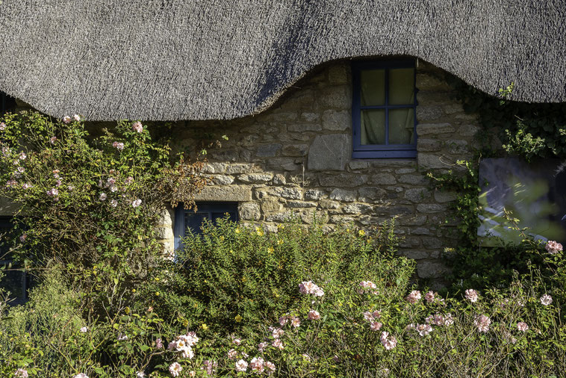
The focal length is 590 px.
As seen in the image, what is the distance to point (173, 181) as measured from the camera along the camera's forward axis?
18.5 ft

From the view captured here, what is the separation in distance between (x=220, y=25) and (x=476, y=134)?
2.67 meters

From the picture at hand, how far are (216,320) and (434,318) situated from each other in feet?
5.06

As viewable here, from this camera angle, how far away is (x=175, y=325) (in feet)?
14.0

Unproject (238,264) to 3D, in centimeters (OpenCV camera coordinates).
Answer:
(-33, 55, 436)

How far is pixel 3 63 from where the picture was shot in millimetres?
6093

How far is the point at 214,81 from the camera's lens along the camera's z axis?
5.50 m

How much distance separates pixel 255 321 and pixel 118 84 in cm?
293

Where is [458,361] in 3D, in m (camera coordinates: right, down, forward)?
(0.96, 0.94, 3.26)

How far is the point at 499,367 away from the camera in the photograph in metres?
3.56

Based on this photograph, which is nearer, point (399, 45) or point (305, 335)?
point (305, 335)

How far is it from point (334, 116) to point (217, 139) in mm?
1159

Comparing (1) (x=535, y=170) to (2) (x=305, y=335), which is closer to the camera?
(2) (x=305, y=335)

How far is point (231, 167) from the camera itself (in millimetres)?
5642

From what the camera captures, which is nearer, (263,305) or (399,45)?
(263,305)

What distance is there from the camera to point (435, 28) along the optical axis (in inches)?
195

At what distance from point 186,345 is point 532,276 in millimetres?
2943

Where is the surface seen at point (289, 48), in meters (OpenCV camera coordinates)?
(0.06, -1.29, 5.38)

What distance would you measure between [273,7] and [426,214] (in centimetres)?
249

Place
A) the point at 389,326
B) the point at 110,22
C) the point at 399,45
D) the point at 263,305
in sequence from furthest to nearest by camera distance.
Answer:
1. the point at 110,22
2. the point at 399,45
3. the point at 263,305
4. the point at 389,326

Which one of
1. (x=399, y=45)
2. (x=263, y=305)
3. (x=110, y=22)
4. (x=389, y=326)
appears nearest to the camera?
(x=389, y=326)

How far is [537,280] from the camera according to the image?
450cm

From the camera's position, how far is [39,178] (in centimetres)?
547
